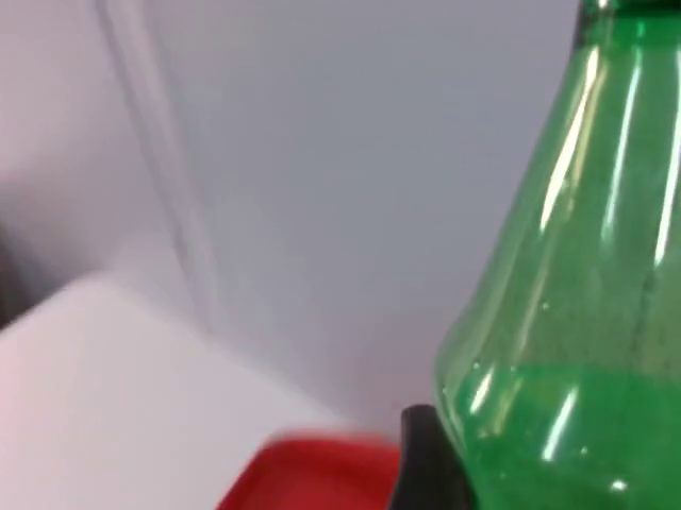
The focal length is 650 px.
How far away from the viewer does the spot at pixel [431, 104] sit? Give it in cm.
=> around 34.0 centimetres
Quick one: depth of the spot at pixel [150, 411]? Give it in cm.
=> around 61.8 centimetres
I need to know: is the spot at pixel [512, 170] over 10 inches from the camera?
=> yes
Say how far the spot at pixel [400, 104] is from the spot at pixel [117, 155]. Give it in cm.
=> around 32.7 centimetres
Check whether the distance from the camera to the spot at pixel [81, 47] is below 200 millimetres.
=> no
